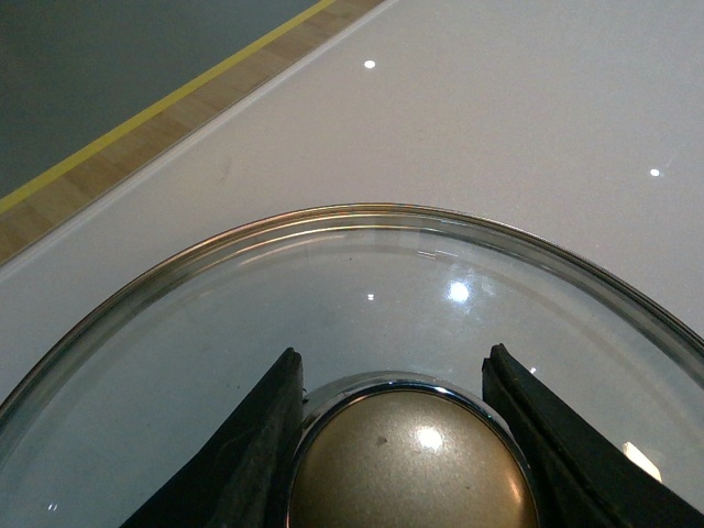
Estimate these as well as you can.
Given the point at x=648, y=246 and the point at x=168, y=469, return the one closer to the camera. the point at x=168, y=469
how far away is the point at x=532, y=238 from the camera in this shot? 18 cm
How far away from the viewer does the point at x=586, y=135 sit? 23 cm
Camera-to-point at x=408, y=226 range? 19 cm
